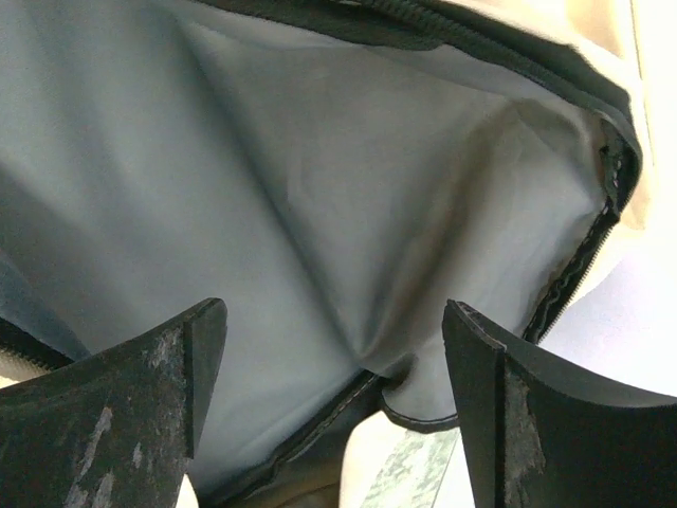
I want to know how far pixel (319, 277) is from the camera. Approximately 20.7cm.
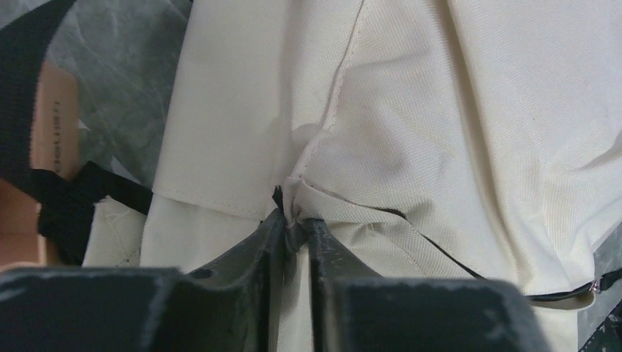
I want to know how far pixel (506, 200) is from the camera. Approximately 14.7cm.
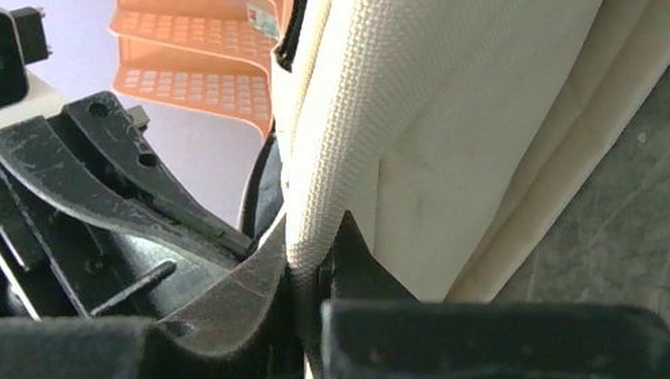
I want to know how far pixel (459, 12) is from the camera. Approximately 10.8cm.
